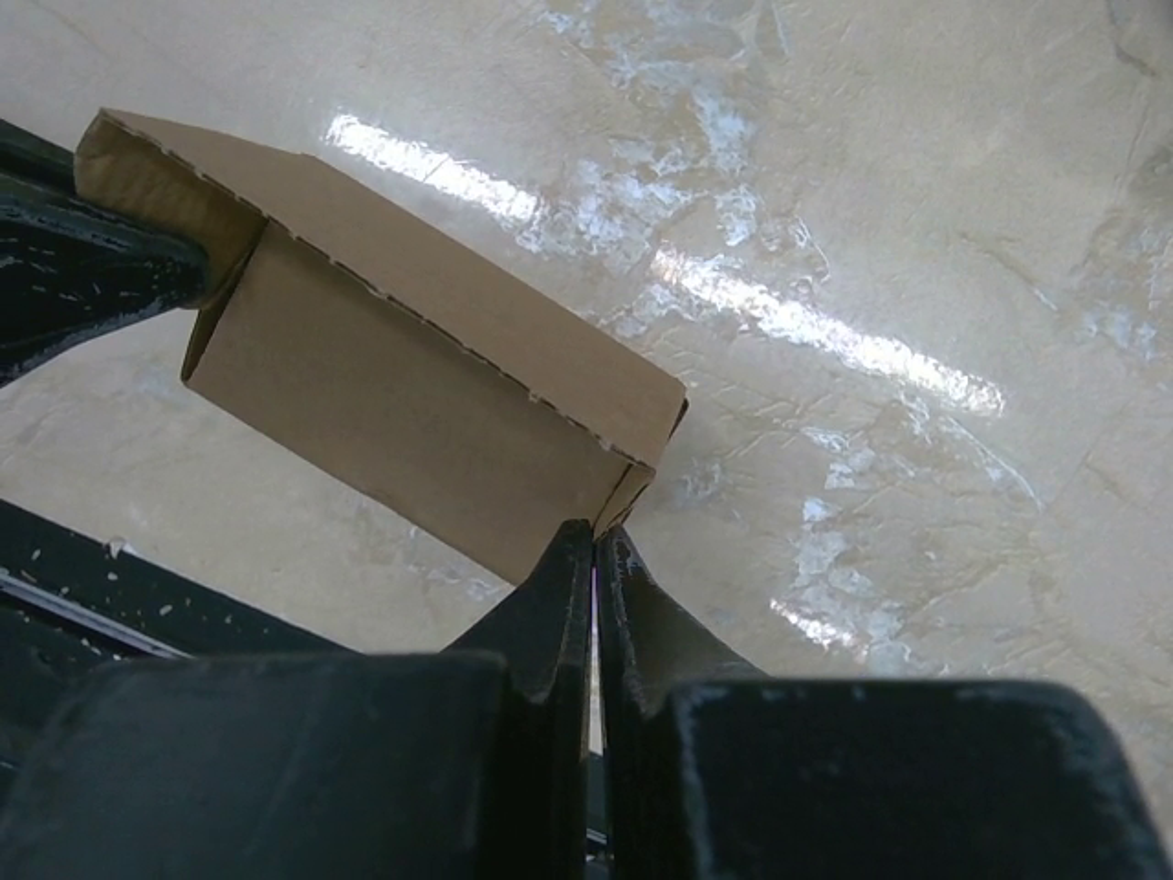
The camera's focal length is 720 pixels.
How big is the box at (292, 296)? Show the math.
Actual size ≈ 12.2 cm
Edge pixels: (75, 165), (633, 502)
Size in pixels = √((633 − 75)² + (502 − 165)²) = 652 px
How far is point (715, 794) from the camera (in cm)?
3.0
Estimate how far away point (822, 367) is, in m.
0.266
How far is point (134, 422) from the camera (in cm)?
28.5
